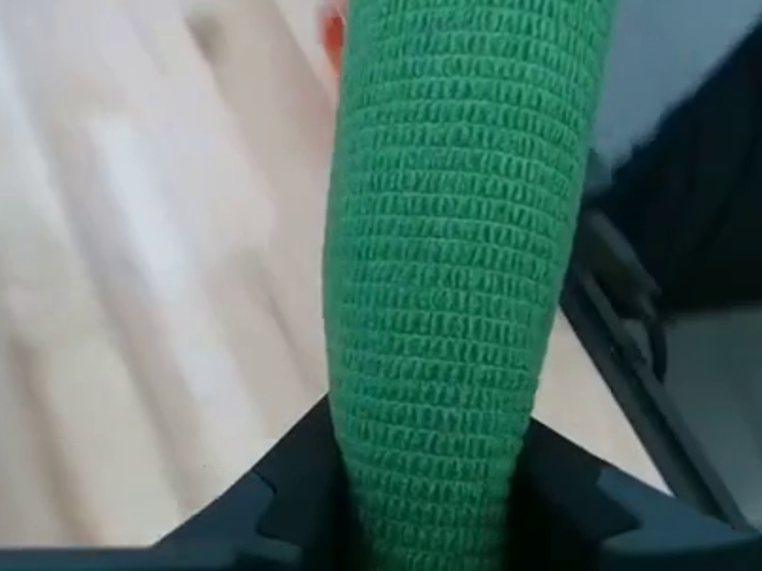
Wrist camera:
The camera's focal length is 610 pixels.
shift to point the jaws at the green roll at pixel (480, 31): Right by 0.5 centimeters, up by 6.1 centimeters.
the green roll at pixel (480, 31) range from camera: 6.9 centimeters.
